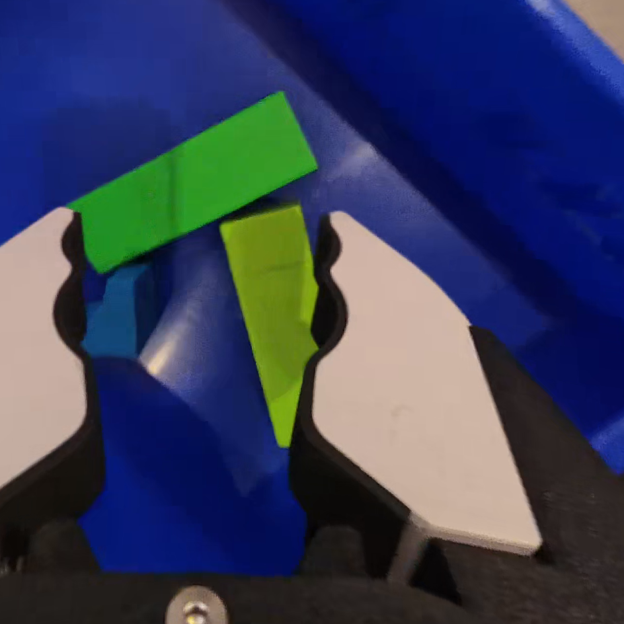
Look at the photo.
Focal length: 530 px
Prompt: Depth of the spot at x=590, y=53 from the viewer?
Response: 9.4 cm

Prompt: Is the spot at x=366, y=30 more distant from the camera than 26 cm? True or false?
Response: false

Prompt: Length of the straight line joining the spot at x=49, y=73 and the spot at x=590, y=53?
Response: 17.1 cm

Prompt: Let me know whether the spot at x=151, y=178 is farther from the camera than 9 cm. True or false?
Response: true

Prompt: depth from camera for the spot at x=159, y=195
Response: 17.0 cm

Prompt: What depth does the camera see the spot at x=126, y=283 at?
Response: 17.3 cm

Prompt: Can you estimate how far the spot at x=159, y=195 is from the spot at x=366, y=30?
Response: 8.1 cm

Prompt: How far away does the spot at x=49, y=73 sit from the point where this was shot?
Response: 17.4 cm

